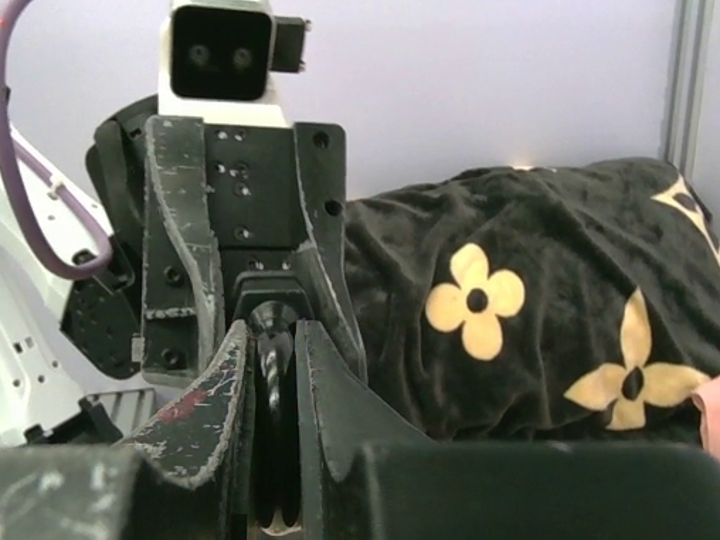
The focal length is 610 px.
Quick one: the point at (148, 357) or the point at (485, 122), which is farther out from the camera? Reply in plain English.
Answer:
The point at (485, 122) is more distant.
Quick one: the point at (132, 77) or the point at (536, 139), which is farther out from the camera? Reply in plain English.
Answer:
The point at (536, 139) is more distant.
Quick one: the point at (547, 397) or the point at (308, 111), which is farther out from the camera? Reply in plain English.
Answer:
The point at (308, 111) is more distant.
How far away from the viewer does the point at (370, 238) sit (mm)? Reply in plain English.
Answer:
Its depth is about 641 mm.
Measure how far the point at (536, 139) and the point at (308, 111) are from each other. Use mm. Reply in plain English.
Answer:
It's about 308 mm.
